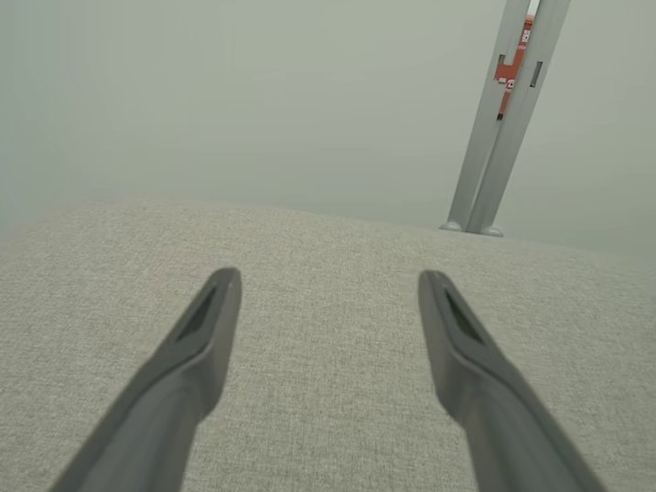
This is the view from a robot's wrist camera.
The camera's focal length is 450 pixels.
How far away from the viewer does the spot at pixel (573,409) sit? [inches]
9.6
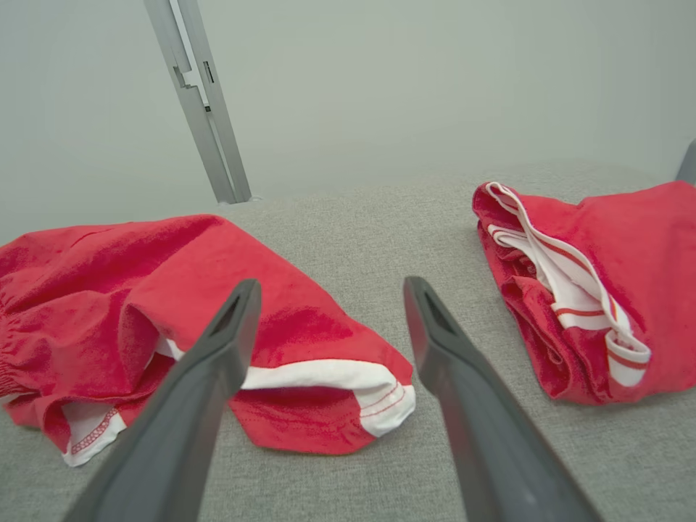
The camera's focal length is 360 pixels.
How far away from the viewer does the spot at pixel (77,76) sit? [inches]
22.9
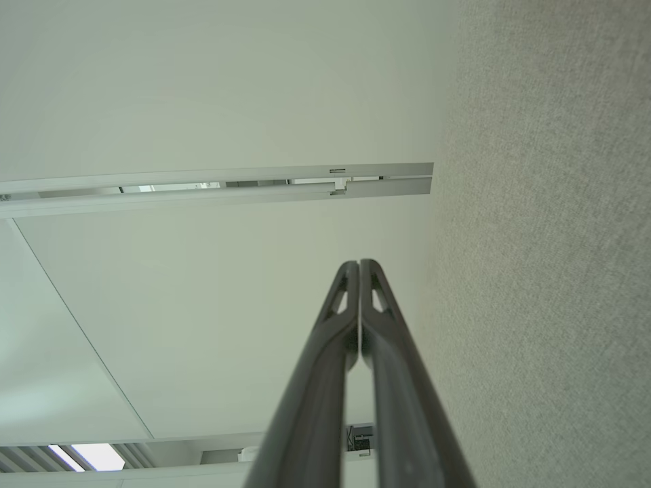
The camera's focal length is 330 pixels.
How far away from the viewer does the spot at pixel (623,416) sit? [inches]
5.7
